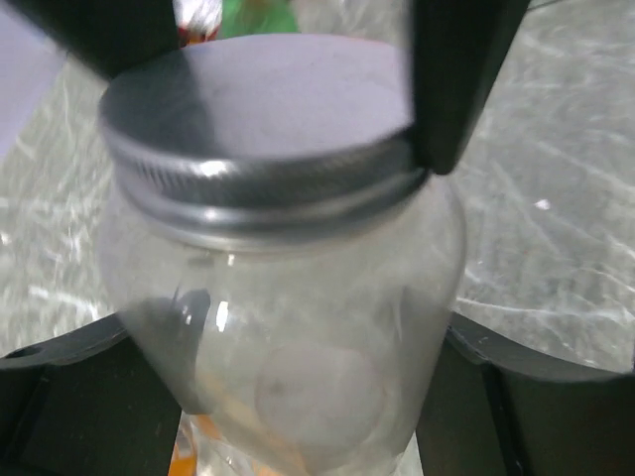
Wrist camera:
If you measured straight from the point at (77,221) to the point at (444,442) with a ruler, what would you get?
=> approx. 45.8 centimetres
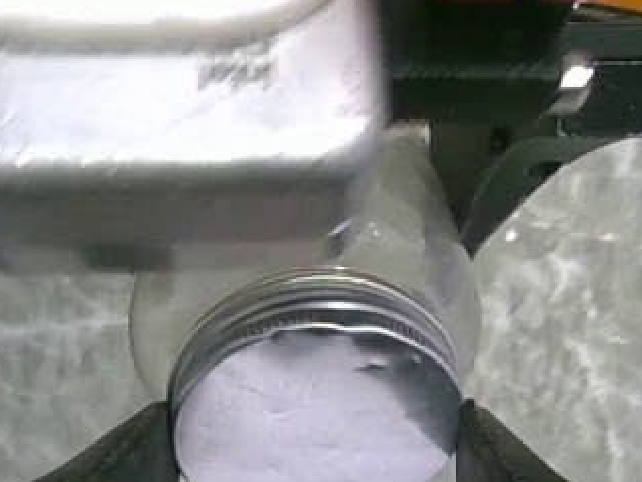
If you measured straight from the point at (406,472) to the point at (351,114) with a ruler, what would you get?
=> approx. 10.0 centimetres
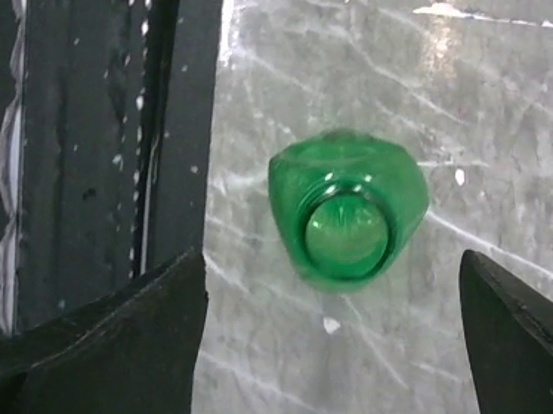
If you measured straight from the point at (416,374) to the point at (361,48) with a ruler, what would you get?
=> approx. 18.0 centimetres
